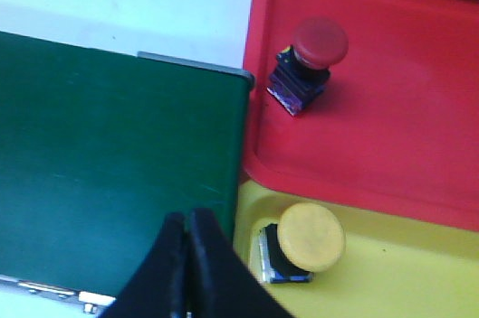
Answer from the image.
[request] Which sits in front relative to the camera, the yellow button seen at (311, 232) or the yellow tray seen at (401, 291)?
[reply] yellow button
[request] how far apart the red plastic tray seen at (387, 144) and the yellow tray seen at (401, 291)
(Unit: m) Digits only.
[reply] 0.110
[request] Width of the yellow button seen at (311, 232) please. (Unit: m) Digits only.
[reply] 0.035
